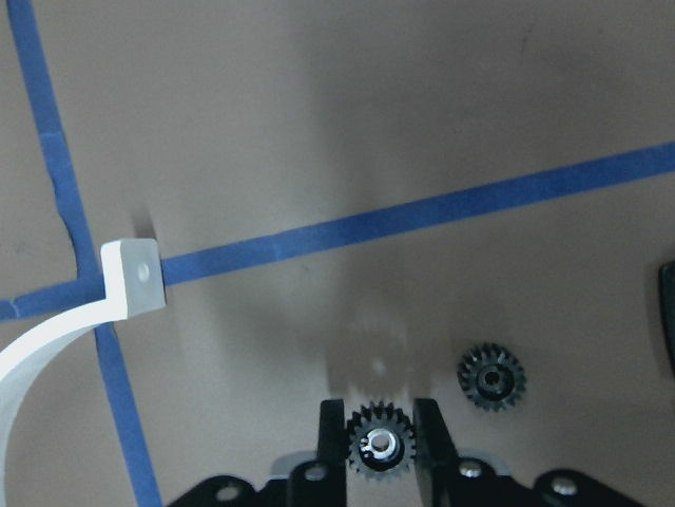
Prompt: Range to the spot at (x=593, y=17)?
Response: The depth is 0.163 m.

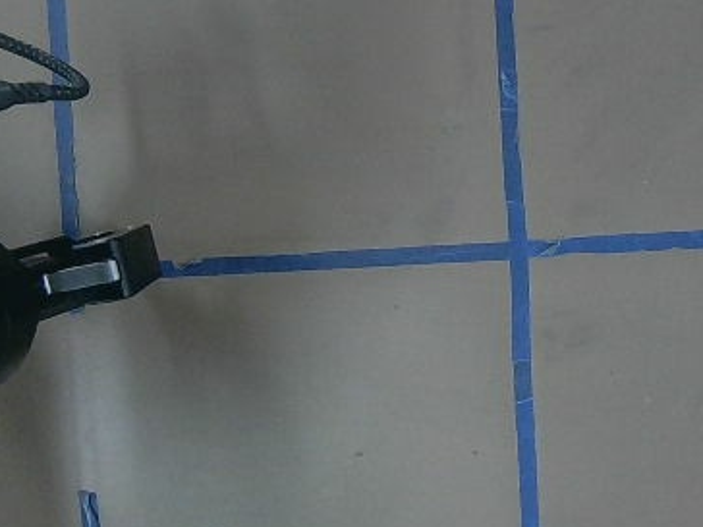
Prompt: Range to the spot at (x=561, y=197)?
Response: The depth is 0.486 m.

